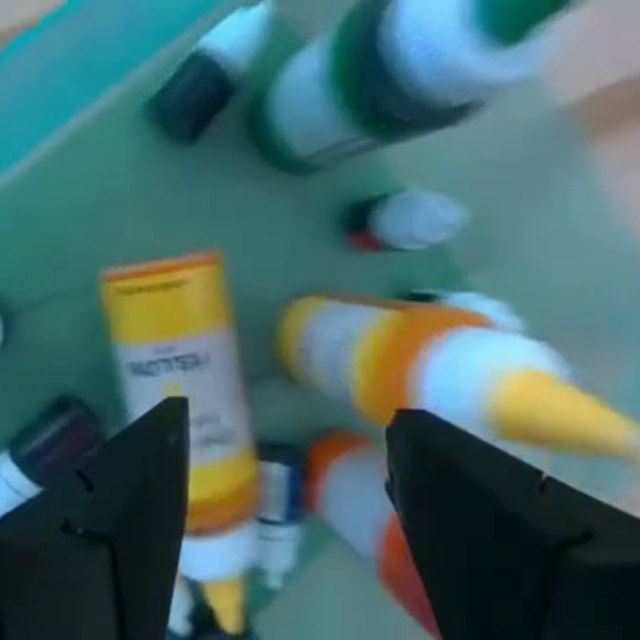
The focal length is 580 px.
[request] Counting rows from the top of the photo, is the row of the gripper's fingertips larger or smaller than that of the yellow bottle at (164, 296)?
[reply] larger
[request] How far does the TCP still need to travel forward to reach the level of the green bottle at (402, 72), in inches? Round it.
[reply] ~1 in
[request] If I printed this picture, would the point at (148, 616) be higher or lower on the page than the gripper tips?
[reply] lower
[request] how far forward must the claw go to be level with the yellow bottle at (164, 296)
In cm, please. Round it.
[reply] ~6 cm
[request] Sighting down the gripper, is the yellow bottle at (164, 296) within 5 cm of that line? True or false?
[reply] true
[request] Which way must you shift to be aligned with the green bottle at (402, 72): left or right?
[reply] right
